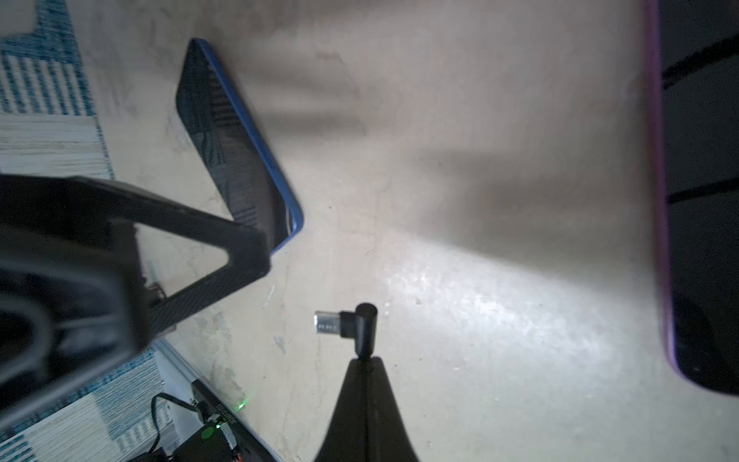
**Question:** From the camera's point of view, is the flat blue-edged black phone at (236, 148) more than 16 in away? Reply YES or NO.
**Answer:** NO

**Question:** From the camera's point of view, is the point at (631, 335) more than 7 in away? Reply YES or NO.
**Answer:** NO

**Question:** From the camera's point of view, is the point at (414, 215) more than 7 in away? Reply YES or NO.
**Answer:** NO

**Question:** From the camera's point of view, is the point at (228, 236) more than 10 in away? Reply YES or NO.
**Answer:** NO

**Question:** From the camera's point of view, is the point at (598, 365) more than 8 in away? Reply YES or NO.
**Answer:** NO

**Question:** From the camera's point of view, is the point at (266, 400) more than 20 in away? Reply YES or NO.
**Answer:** NO

